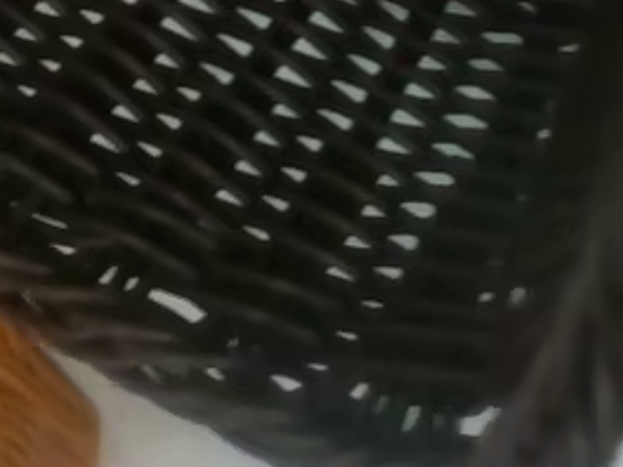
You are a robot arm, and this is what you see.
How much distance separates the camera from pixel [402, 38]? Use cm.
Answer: About 24.8cm.
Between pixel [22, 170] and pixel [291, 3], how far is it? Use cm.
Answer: About 5.7cm.
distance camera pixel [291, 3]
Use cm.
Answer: About 25.0cm.
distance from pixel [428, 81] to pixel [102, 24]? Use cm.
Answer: About 5.7cm.
